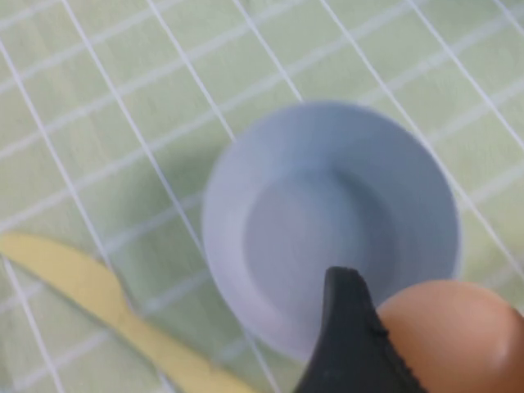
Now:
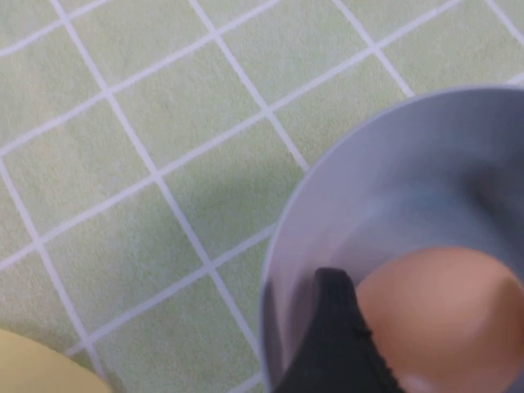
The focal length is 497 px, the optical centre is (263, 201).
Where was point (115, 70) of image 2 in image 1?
[120, 80]
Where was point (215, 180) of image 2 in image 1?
[183, 153]
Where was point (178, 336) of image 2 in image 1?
[158, 245]
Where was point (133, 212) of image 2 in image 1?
[131, 172]
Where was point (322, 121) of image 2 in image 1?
[251, 119]
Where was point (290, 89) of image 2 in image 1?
[232, 97]
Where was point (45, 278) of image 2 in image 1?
[76, 210]
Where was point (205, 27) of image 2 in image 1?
[179, 54]
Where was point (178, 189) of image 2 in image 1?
[160, 158]
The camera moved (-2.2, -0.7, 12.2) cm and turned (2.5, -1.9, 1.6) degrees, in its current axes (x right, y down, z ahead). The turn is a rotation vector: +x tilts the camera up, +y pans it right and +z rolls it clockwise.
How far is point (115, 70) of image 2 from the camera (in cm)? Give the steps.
Same point in image 1: (120, 80)
Lens distortion: small
Without the rotation = (120, 80) rotated by (-2.5, 1.9, -1.6) degrees = (136, 107)
Shift in y = 107 - 70 = 37 px
Pixels from centre = 107 - 201 = -94 px
Depth = (focal length * move down - pixels from centre * move ahead) / shift = (497 * (-0.7) - (-94) * 12.2) / 37 = (-347.9 - (-1146.8)) / 37 = 798.9 / 37 = 21.6 cm
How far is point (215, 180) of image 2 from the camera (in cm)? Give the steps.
Same point in image 1: (183, 153)
Lens distortion: small
Without the rotation = (183, 153) rotated by (-2.5, 1.9, -1.6) degrees = (199, 177)
Shift in x = 199 - 215 = -16 px
Pixels from centre = 199 - 263 = -64 px
Depth = (focal length * move right - pixels from centre * move ahead) / shift = (497 * (-2.2) - (-64) * 12.2) / (-16) = (-1093.4 - (-780.8)) / (-16) = -312.6 / (-16) = 19.5 cm
